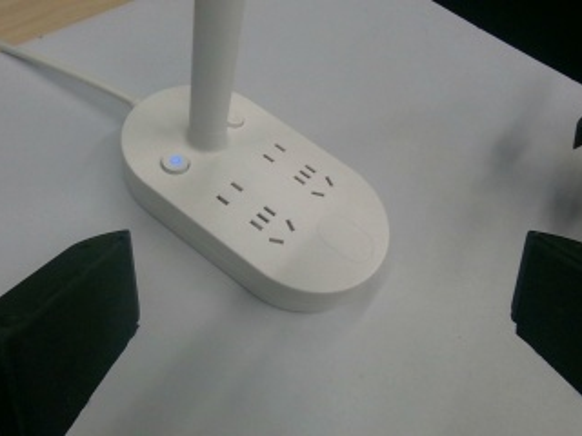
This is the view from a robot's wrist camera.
In camera coordinates, the lit blue button at (173, 164) has a depth of 8.9 inches.
In this image, the depth of point (157, 295) is roughly 8.5 inches.
Point (384, 93) is at a depth of 14.3 inches.
The distance between the camera and point (40, 404) comes out to 2.4 inches.
By my estimate, point (244, 146) is 9.8 inches from the camera.
Point (451, 186) lies at roughly 12.5 inches from the camera.
